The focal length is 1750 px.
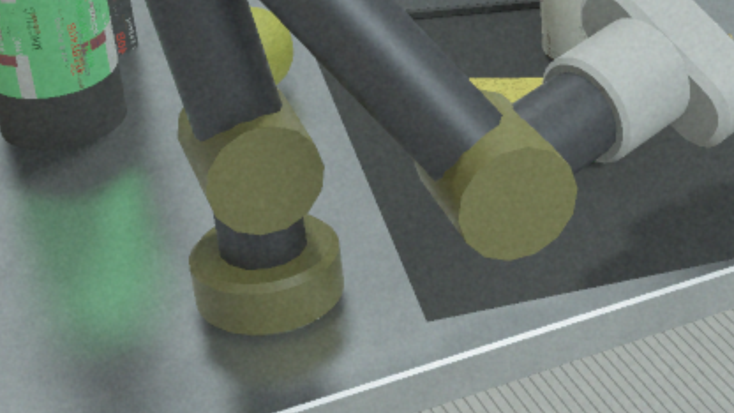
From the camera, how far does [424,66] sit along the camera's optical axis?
0.878 meters

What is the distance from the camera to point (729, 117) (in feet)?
3.130

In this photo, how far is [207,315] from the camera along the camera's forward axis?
3.253ft

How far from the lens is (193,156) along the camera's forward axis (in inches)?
37.60

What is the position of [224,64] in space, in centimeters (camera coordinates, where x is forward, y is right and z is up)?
(91.0, -7.4, 7.4)

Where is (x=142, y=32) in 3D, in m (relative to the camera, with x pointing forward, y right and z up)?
(1.343, -0.172, 0.133)

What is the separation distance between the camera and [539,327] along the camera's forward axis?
3.165 ft

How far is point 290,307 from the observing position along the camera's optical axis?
3.192ft

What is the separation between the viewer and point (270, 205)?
0.946 metres

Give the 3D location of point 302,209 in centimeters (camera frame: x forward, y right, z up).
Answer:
(95.4, -3.5, -0.1)

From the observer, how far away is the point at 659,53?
0.944m

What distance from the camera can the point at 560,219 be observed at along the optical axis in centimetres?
90.2
